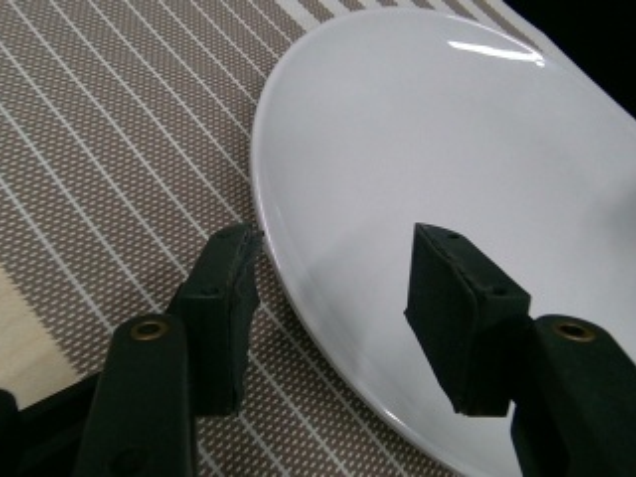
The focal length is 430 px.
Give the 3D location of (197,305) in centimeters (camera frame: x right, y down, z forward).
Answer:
(-2.0, 1.1, 7.1)

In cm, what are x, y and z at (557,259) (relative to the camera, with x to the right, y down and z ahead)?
(9.7, 0.8, 17.9)

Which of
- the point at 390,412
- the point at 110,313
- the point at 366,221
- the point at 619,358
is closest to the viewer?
the point at 619,358

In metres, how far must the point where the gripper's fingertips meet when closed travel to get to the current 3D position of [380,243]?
0.04

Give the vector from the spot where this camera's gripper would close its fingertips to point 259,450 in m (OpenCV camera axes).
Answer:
(-0.020, 0.049, 0.001)

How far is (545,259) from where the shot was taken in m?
0.18

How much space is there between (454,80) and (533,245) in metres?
0.09

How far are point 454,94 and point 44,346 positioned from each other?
189mm

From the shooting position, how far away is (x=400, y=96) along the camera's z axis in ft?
0.62

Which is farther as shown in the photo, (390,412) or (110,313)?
(110,313)

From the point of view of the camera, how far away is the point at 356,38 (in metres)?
0.18

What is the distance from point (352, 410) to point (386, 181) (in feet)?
0.28

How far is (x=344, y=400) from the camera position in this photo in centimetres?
12.8

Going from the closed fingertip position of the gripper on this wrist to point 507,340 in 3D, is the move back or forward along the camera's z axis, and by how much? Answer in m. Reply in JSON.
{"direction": "back", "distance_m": 0.041}

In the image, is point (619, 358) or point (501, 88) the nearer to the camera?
point (619, 358)

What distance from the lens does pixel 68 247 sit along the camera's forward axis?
121mm

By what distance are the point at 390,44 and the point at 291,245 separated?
122 millimetres

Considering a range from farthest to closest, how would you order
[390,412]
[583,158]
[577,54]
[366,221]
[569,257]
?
[577,54] > [583,158] > [569,257] > [366,221] > [390,412]

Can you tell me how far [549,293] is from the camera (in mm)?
168

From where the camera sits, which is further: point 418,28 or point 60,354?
point 418,28

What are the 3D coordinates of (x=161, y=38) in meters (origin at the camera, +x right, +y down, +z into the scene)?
(-0.062, -0.079, 0.168)

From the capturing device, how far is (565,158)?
21.0 cm

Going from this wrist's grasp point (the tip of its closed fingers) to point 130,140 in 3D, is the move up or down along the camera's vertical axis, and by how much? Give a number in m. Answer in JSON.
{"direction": "up", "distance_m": 0.041}

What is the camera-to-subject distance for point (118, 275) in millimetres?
122

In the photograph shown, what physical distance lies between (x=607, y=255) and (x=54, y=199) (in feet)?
0.70

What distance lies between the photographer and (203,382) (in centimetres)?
7.5

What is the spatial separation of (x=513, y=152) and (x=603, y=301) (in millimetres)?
74
